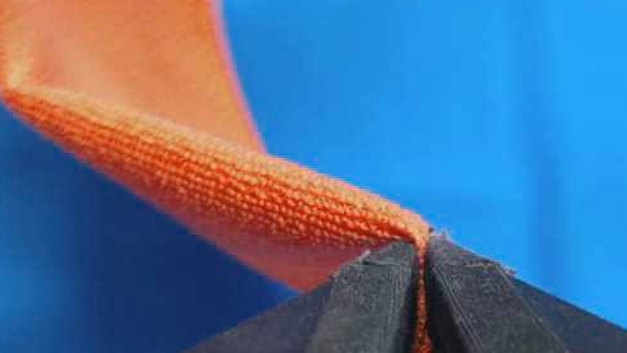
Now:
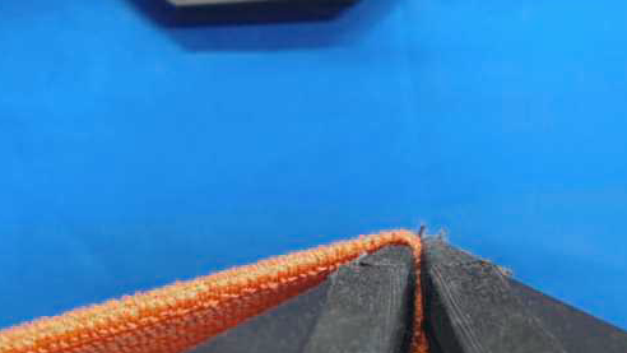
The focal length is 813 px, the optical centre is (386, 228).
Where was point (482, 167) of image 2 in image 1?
out of view
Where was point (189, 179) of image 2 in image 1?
out of view
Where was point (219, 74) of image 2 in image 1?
out of view
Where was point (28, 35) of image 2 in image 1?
out of view
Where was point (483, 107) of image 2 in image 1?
out of view
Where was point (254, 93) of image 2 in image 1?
out of view
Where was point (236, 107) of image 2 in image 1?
out of view
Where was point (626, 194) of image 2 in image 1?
out of view
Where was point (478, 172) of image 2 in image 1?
out of view
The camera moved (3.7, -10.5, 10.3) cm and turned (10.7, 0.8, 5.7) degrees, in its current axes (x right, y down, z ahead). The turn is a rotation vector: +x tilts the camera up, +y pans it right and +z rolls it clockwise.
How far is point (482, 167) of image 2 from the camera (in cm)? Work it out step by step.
In image 1: out of view, so can't triangulate
Depth by eye: about 34.5 cm
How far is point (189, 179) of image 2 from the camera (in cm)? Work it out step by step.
In image 1: out of view, so can't triangulate
Depth by eye: about 34.4 cm
